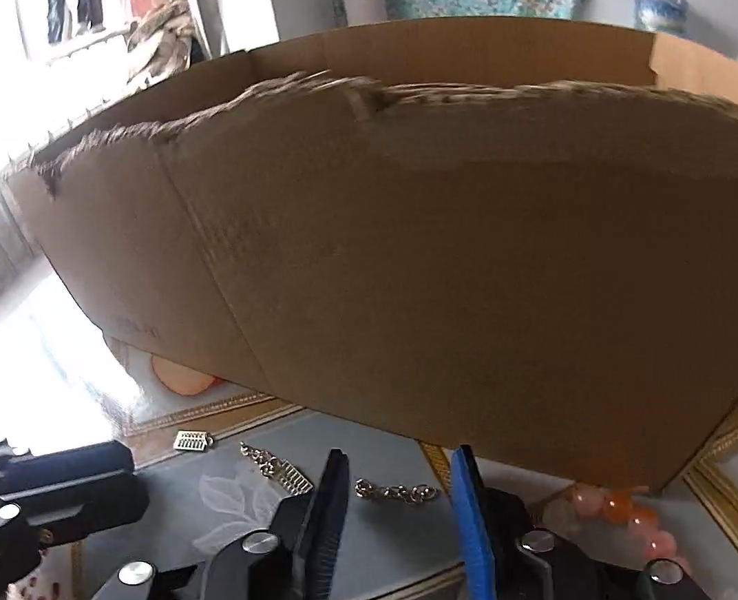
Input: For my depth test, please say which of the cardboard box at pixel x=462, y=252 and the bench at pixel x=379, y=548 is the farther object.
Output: the bench
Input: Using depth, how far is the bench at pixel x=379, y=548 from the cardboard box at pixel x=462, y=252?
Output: 3.4 inches
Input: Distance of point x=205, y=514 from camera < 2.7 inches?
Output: no
